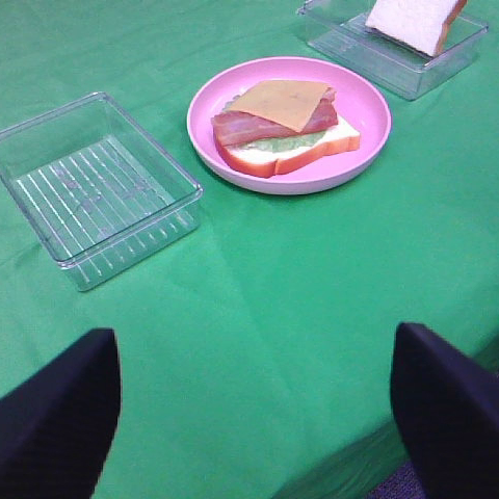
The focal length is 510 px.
Distance from the fingertips to the sandwich @ (282, 125): 420 mm.
Distance from the fingertips to the bread slice @ (247, 160): 392 mm.
